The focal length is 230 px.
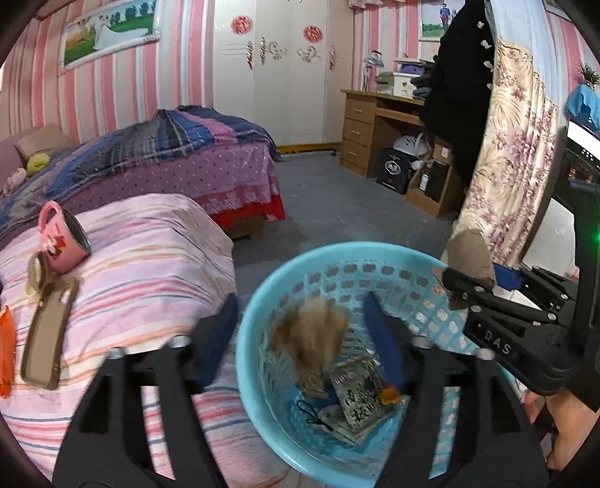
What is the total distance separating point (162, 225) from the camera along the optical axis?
0.937 ft

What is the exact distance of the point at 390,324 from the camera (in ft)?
0.298

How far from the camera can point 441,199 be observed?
1297mm

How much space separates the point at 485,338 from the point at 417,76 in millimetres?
2028

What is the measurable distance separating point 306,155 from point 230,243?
80.70 inches

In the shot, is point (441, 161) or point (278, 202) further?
point (441, 161)

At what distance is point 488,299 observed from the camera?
0.352 ft

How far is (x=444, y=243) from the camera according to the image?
1150 millimetres

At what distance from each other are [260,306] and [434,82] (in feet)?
4.739

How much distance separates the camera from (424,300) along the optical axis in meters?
0.253

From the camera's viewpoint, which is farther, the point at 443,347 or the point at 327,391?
the point at 327,391

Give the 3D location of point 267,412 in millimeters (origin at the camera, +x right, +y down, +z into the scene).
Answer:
(-20, 106, 112)

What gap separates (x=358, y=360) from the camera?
1.062 feet

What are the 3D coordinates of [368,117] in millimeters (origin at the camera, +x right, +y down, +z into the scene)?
(552, -979, 1633)

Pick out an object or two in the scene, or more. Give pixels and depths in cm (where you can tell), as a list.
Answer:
- light-blue plastic basket (263, 300): 18.9 cm
- crumpled brown paper wad (313, 338)

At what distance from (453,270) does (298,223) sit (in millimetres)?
1098

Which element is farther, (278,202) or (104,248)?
(278,202)

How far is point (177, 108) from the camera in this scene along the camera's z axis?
6.623 ft
